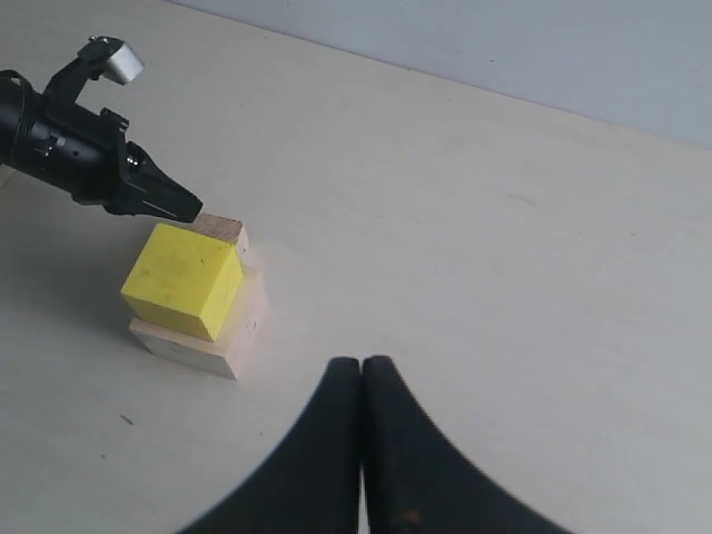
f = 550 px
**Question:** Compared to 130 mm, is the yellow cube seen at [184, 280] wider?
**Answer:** no

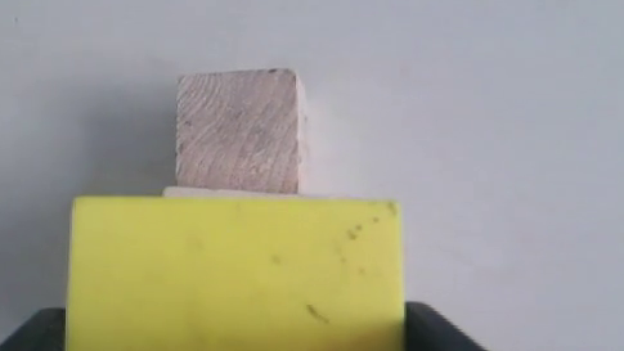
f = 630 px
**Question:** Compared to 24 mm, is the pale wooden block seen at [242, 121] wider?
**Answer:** yes

